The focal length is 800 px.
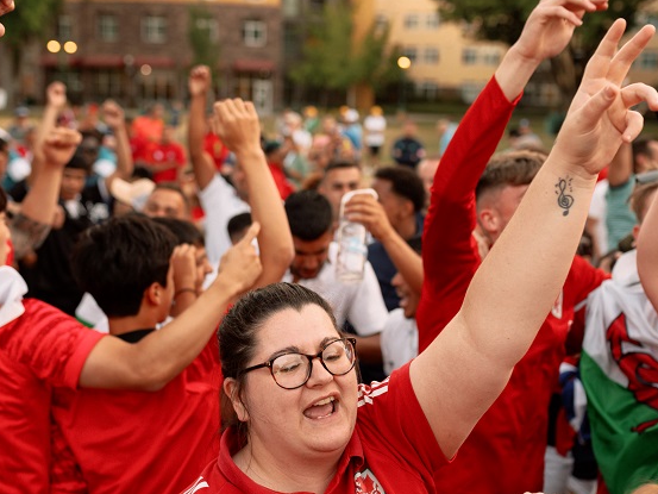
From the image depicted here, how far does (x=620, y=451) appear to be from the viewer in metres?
2.94

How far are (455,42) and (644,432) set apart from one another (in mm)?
59608

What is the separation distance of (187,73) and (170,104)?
2.63 m

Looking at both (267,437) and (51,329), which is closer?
(267,437)

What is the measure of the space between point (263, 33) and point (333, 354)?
51.3 m

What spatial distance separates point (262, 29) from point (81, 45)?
38.1ft

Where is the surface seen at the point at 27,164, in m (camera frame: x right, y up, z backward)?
(-3.42, 0.93, -9.08)

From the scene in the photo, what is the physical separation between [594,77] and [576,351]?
1838mm

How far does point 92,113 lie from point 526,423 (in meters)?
15.0

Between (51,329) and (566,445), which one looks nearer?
(51,329)

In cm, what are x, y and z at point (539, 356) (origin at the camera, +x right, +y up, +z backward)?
(74, -38, -279)

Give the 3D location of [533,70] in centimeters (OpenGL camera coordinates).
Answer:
(59, 51, -228)

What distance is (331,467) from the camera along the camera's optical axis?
6.01 ft

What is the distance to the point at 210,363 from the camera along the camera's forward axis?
281 cm

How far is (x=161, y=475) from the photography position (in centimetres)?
250

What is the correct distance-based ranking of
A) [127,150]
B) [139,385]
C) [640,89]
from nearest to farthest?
[640,89], [139,385], [127,150]

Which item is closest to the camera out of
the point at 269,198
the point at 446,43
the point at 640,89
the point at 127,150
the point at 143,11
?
the point at 640,89

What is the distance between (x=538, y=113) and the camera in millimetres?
51172

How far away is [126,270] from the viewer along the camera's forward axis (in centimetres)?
262

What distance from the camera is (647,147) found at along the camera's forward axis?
6156 mm

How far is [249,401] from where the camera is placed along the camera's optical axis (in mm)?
1859

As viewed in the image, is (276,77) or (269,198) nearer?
(269,198)

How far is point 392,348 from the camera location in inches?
144
